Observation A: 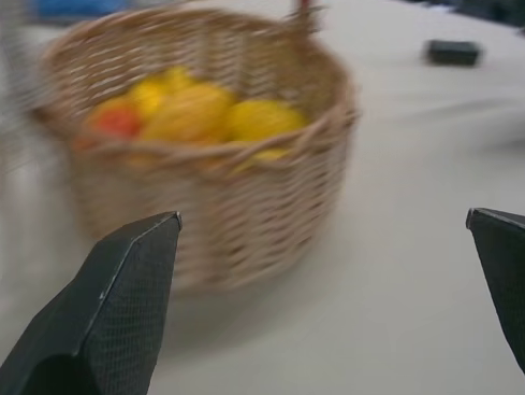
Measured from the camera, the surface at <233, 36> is 34.1 cm away.
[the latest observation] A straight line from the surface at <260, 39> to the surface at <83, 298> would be 31.2 cm long.
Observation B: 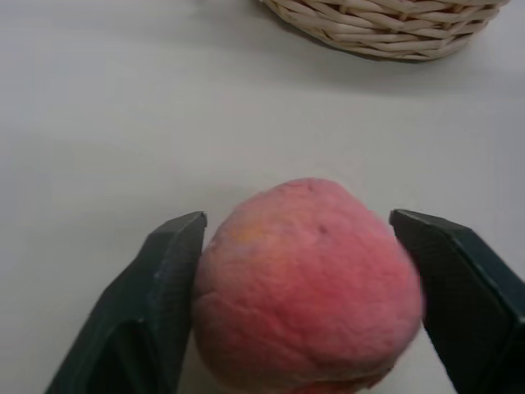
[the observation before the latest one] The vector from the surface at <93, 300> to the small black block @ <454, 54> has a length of 58.3 cm.
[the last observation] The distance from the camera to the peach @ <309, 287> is 6.1 cm.
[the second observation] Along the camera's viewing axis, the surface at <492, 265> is 6.3 cm out.
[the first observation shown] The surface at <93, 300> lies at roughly 6.3 cm from the camera.
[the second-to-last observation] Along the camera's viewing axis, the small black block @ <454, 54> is 53.6 cm out.
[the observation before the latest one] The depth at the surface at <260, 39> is 34.0 cm.
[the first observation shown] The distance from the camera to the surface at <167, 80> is 32.7 cm.
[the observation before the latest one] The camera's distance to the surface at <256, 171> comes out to 18.9 cm.
